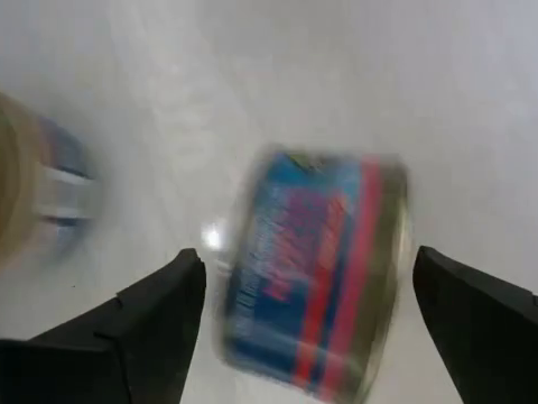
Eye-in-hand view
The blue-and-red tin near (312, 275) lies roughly 0.5 inches from the fingertips.
